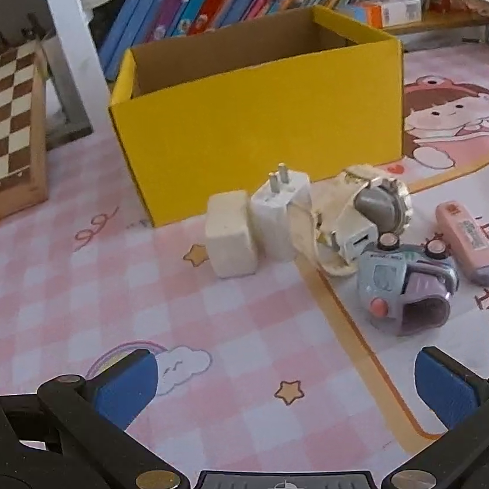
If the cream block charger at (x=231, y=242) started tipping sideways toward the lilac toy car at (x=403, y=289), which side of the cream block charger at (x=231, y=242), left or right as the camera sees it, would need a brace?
right
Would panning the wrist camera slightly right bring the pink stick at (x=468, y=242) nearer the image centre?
yes
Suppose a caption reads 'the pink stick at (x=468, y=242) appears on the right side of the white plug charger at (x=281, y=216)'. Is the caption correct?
yes
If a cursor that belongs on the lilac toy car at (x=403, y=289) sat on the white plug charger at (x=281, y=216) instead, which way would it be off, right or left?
left
